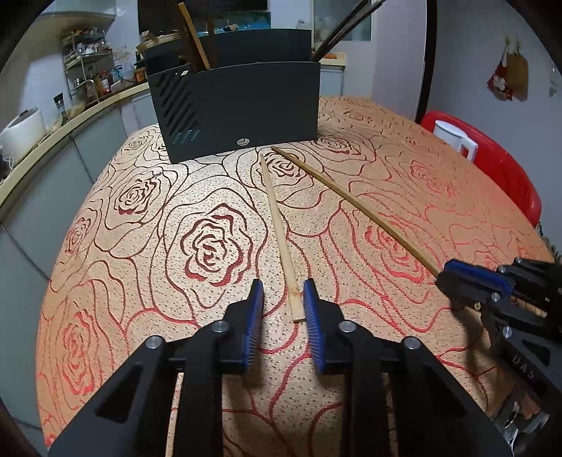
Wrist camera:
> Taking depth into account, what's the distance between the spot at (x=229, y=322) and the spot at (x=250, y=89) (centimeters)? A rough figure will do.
Approximately 24 centimeters.
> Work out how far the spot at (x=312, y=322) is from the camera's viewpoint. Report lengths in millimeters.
Estimated at 94 millimeters.
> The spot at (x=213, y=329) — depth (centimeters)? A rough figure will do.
That's 8 centimeters.
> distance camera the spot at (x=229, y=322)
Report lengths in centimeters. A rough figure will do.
Estimated at 9 centimeters.
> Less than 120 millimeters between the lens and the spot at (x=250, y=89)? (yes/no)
no
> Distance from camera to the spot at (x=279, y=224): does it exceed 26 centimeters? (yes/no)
no
